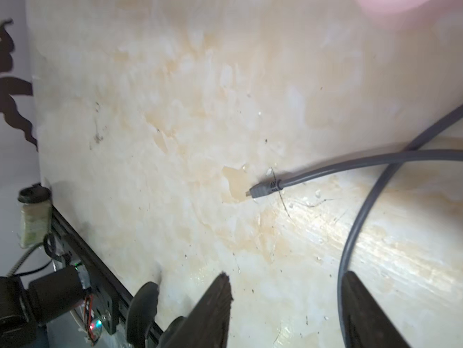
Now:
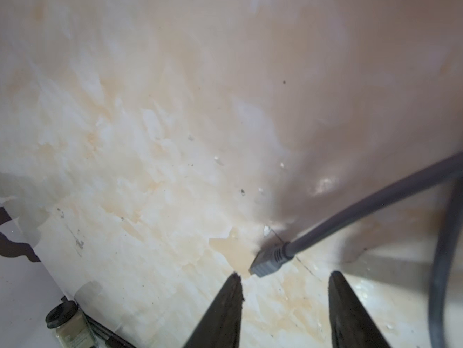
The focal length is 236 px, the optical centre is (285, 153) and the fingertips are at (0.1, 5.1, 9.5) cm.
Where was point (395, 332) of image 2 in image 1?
[321, 261]
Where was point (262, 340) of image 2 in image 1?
[224, 256]
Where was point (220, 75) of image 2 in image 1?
[287, 69]
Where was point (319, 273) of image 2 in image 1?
[290, 210]
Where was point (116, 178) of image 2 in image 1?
[173, 99]
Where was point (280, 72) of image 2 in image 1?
[322, 82]
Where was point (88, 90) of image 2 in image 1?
[190, 35]
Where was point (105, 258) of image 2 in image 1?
[117, 158]
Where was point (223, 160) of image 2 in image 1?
[263, 116]
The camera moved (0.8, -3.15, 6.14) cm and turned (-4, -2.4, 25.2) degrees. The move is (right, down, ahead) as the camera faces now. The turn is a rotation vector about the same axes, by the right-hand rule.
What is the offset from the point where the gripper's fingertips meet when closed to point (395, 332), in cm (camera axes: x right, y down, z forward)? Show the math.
Match in image 1: (321, 261)
Lens distortion: small
With the camera's turn undone = (321, 261) rotated by (4, 2.4, -25.2) degrees = (368, 216)
Shift in y = 216 − 332 = -116 px
Pixels from centre = 216 − 153 = 63 px
Depth = (focal length × move down − pixels from centre × move ahead) ÷ shift = (236 × (-3.15) − 63 × 6.14) ÷ (-116) = (-743.4 − 386.82) ÷ (-116) = -1130.22 ÷ (-116) = 9.7 cm
Right of the camera ≈ 4.6 cm
Down from the camera ≈ 6.9 cm
From the fingertips = (right, down, depth) − fingertips = (4.6, 6.9, 9.7) − (0.1, 5.1, 9.5) = (4.5, 1.8, 0.2) cm
Is that point where the fingertips would close? maybe
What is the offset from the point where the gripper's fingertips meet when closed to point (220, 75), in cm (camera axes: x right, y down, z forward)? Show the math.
Match in image 1: (287, 69)
Lens distortion: small, but non-square pixels can throw off triangulation
Depth ≈ 9.1 cm
Right of the camera ≈ -2.5 cm
Down from the camera ≈ -2.8 cm
From the fingertips = (right, down, depth) − fingertips = (-2.5, -2.8, 9.1) − (0.1, 5.1, 9.5) = (-2.6, -7.9, -0.4) cm
Is that point where the fingertips would close? no
